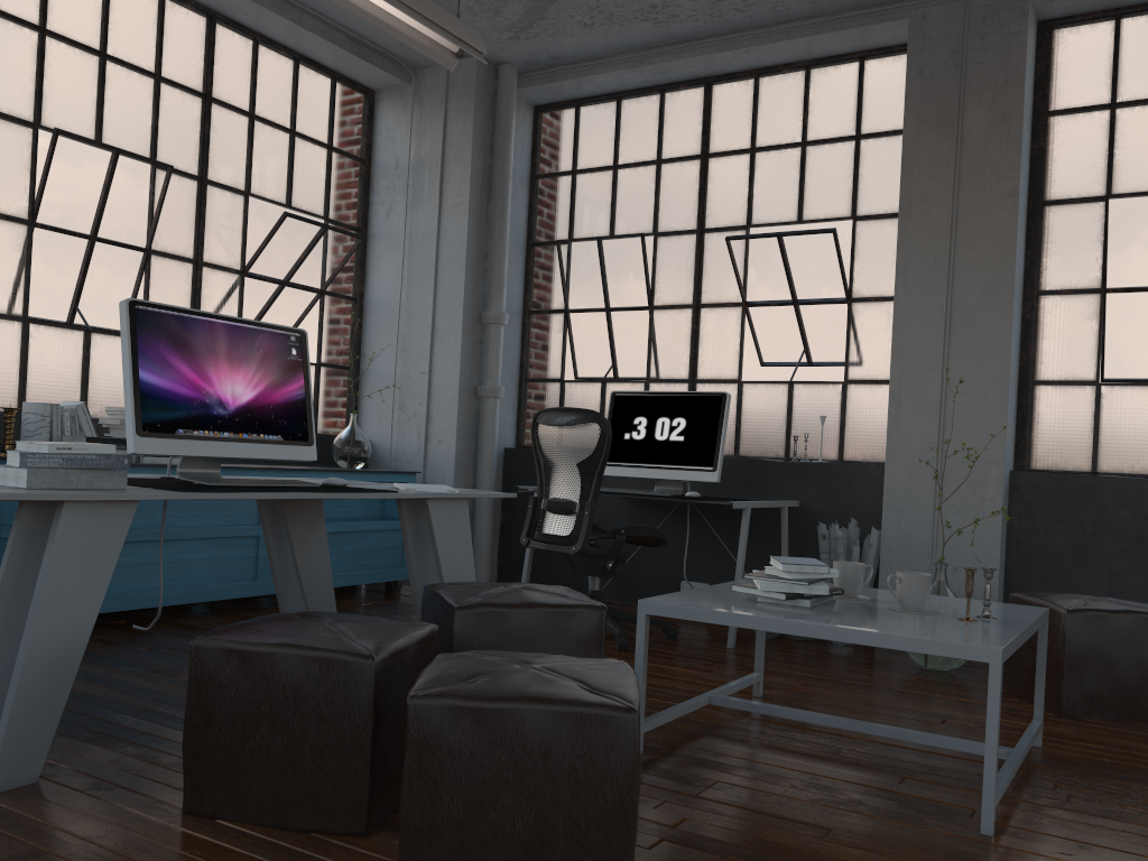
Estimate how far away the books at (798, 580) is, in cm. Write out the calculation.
Edges: (744, 575), (834, 579)
Actual span ≈ 27.2 cm
Span in the image = √((834 − 744)² + (579 − 575)²) = 90 px
Focal length ≈ 990 px
Depth = focal length × actual span / span in the image = 990 × 27.2 / 90 = 299.2 cm
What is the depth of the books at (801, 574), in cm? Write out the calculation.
Edges: (764, 571), (838, 575)
Actual span ≈ 22.2 cm
Span in the image = √((838 − 764)² + (575 − 571)²) = 74 px
Depth = focal length × actual span / span in the image = 990 × 22.2 / 74 = 297.0 cm
